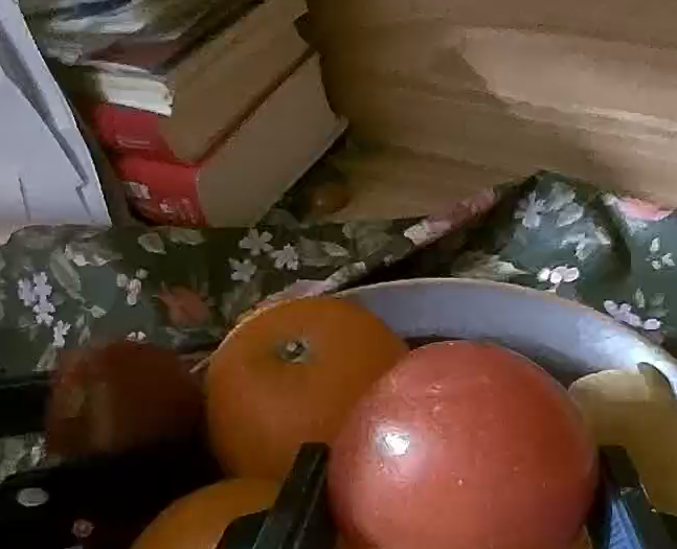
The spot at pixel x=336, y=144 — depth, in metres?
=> 0.345
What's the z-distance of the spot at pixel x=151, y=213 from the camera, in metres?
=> 0.310
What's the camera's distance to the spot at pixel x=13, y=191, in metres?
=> 0.312
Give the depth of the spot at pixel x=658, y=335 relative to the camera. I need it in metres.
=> 0.211
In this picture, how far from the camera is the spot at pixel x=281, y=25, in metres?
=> 0.282
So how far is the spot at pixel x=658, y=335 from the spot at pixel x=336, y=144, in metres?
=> 0.199
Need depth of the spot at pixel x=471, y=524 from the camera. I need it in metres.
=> 0.091
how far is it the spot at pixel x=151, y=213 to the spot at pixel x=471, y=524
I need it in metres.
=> 0.255
